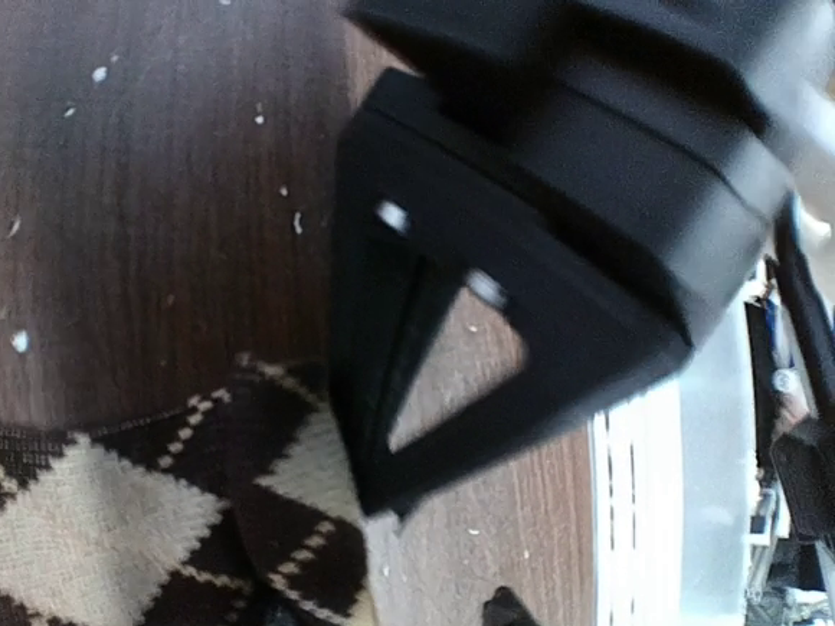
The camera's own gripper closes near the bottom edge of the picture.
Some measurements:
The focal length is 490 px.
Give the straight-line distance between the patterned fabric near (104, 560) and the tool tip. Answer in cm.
That's about 5.9 centimetres.

